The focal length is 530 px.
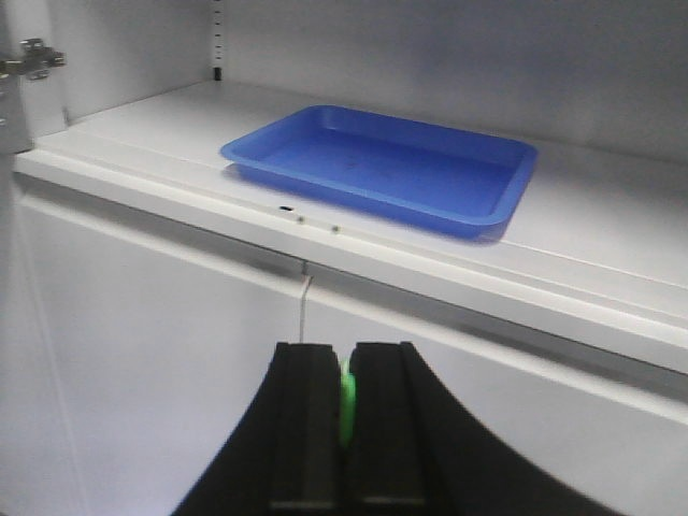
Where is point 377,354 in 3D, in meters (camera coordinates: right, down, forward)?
(0.008, 0.024, 0.114)

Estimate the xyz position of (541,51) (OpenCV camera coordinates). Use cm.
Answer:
(27.7, -26.2, 75.0)

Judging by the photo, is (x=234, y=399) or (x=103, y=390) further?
(x=103, y=390)

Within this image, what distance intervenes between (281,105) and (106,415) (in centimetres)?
53.2

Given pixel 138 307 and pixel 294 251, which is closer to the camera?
pixel 294 251

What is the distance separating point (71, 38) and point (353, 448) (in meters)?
0.799

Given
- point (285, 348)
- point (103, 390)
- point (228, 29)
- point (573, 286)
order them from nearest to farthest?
1. point (285, 348)
2. point (573, 286)
3. point (103, 390)
4. point (228, 29)

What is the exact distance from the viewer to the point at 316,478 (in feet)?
0.251

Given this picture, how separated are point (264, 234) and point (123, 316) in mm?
265

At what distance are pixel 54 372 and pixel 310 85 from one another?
60.2 cm

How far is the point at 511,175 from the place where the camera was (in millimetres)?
639

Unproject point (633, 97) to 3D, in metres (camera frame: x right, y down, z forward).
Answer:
(0.393, -0.192, 0.727)

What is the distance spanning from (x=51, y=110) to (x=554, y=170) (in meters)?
0.639

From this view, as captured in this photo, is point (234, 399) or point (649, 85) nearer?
point (234, 399)

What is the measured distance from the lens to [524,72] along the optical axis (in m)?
0.770

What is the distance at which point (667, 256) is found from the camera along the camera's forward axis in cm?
50.0

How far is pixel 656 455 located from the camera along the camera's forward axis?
0.438m

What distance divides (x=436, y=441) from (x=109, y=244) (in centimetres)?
61.3

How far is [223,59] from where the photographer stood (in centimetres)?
97.4

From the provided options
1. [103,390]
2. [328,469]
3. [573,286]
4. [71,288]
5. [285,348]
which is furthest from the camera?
[103,390]

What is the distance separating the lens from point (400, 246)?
0.492 metres

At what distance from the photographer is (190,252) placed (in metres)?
0.580

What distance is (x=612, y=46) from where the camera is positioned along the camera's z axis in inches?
28.04
